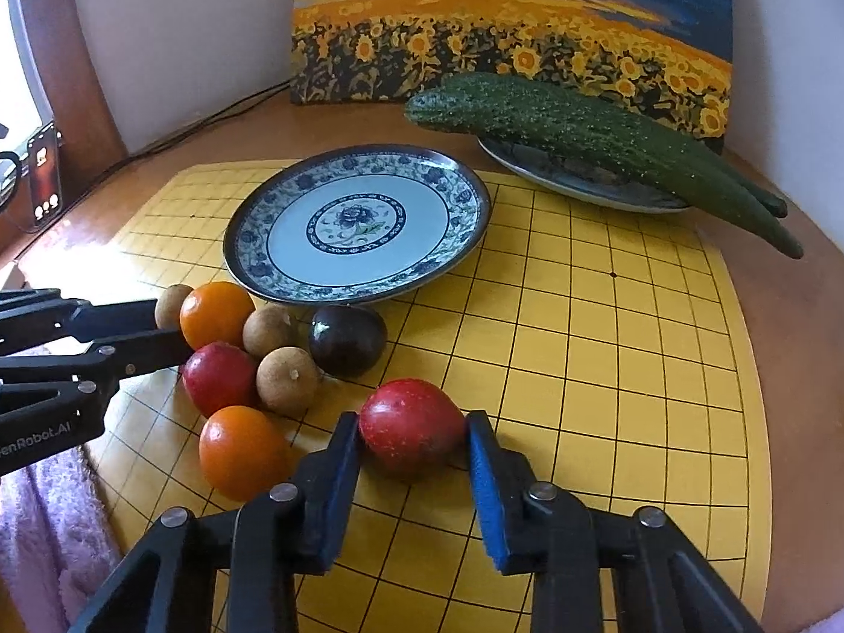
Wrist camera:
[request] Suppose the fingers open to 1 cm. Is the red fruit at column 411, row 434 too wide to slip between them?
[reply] Yes
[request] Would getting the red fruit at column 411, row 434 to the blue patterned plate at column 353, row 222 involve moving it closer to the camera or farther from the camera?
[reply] Farther
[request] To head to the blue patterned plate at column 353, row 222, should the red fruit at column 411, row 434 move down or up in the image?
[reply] Up
